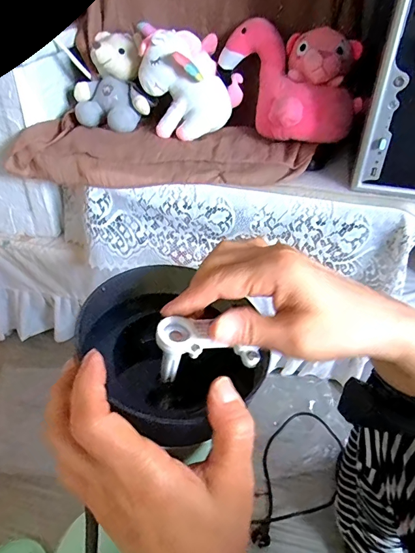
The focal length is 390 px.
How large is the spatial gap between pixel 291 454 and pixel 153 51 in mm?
852

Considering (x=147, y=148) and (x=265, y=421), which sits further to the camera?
(x=265, y=421)

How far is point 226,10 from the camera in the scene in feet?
2.591

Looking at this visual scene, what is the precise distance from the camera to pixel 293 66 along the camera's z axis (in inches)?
28.34

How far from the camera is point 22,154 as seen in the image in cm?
77.4

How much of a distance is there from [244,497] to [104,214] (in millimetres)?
662

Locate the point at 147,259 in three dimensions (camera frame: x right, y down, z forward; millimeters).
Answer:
(-126, -36, 825)

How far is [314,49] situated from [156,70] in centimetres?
28.3

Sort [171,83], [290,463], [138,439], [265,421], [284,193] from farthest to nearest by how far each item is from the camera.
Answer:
[265,421]
[290,463]
[171,83]
[284,193]
[138,439]

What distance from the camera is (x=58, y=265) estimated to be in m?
0.934

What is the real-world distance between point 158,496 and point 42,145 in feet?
2.492

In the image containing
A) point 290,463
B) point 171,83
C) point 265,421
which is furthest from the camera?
point 265,421

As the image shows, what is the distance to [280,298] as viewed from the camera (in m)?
0.227

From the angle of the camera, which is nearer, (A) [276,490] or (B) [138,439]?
(B) [138,439]

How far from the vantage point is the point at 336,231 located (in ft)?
2.270

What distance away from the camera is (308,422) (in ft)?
2.933

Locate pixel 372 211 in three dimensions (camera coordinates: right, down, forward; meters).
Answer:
(0.275, -0.108, 0.657)

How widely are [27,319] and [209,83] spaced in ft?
2.487

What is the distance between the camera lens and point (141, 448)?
0.186m

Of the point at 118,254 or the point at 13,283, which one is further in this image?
the point at 13,283

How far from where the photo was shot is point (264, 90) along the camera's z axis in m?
0.735

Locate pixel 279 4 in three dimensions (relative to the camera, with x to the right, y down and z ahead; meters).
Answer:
(0.136, -0.512, 0.742)

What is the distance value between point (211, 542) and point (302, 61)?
2.433 ft
